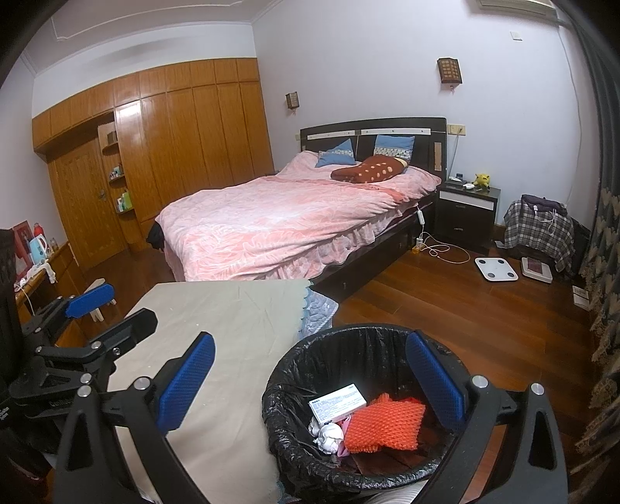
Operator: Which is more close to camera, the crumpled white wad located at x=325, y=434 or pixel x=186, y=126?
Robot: crumpled white wad located at x=325, y=434
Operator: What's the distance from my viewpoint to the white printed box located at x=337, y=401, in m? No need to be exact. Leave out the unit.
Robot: 0.4
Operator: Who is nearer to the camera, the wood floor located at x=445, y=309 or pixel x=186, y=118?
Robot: wood floor located at x=445, y=309
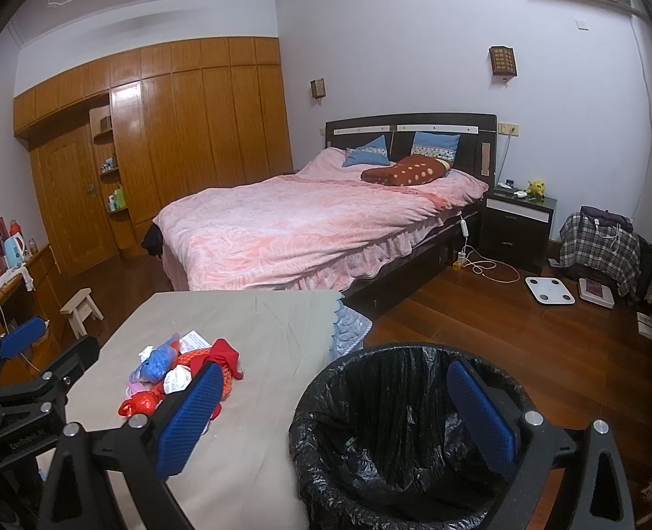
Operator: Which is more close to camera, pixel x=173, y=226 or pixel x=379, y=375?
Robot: pixel x=379, y=375
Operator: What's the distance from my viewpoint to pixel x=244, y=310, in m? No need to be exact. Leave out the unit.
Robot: 0.6
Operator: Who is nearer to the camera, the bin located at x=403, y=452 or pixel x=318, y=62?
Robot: bin located at x=403, y=452
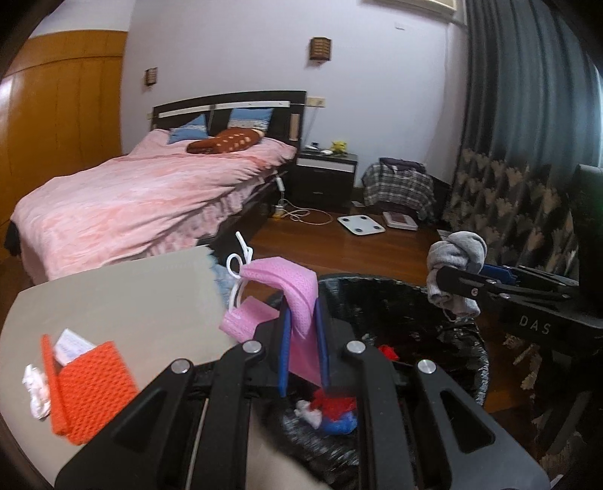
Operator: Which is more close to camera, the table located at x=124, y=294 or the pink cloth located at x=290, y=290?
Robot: pink cloth
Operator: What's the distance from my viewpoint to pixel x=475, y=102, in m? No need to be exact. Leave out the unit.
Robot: 1.1
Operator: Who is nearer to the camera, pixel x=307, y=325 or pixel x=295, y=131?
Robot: pixel x=307, y=325
